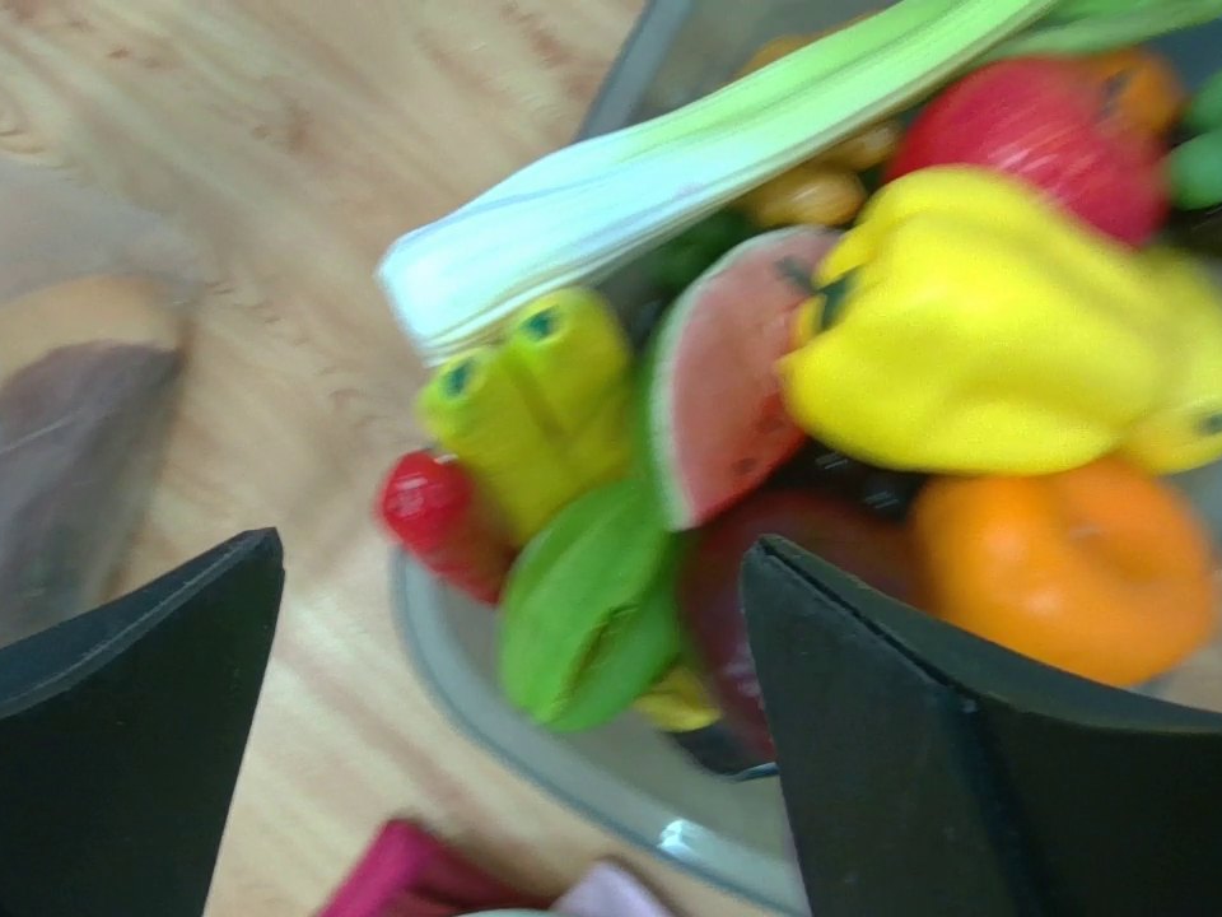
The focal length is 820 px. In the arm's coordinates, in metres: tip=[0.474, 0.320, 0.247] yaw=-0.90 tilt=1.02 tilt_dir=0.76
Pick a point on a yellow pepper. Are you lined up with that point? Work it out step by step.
Yellow pepper: at (980, 364)
Spot straight below the gripper: (570, 556)
Error right in the image ≈ 0.111 m
Error up in the image ≈ 0.047 m
Image right, in the arm's axes = (cos(yaw), sin(yaw)) = (cos(-0.90), sin(-0.90)) = (0.622, -0.783)
Image up, in the arm's axes = (-sin(yaw), cos(yaw)) = (0.783, 0.622)
Move = error right × image right + error up × image up = 0.111 × (0.622, -0.783) + 0.047 × (0.783, 0.622) = (0.106, -0.058) m
Goal = tip + move = (0.474, 0.320) + (0.106, -0.058) = (0.580, 0.262) m
Distance to move = √(0.106² + (-0.058)²) = 0.121 m
Lined up (within 0.02 m)? 0.121 ≥ 0.02, so no
